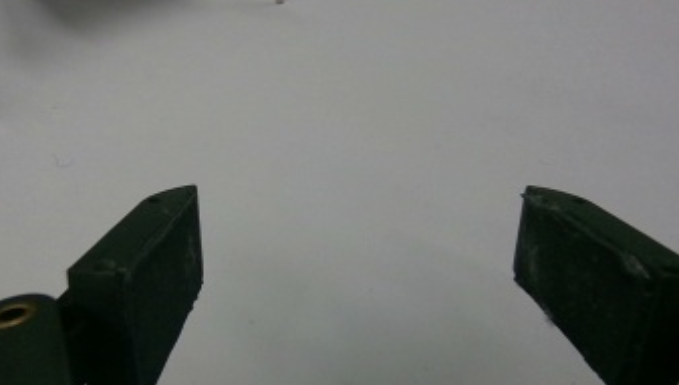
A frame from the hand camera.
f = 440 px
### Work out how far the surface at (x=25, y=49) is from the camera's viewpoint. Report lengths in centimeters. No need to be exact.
30 centimeters

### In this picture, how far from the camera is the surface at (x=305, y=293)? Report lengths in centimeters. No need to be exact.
17 centimeters

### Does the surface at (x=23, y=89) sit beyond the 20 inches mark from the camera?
no

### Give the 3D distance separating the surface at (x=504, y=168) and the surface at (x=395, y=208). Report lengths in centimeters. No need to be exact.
6 centimeters

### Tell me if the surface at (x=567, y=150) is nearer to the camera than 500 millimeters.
yes

